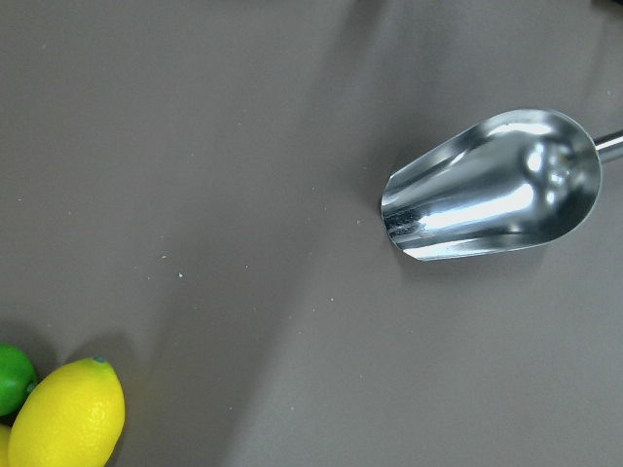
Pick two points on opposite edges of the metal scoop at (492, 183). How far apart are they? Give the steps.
True span ≈ 15.5 cm
Edges: (381, 202), (601, 165)
Span in pixels = √((601 − 381)² + (202 − 165)²) = 223 px
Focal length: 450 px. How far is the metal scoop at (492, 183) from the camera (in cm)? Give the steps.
Depth = focal length × true span ÷ span in pixels = 450 × 15.5 ÷ 223 = 31.3 cm
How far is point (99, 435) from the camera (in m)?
0.29
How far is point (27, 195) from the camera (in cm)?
35.3
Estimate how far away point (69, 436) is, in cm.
28.1
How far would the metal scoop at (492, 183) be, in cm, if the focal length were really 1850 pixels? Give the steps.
Depth = focal length × true span ÷ span in pixels = 1850 × 15.5 ÷ 223 = 128.6 cm
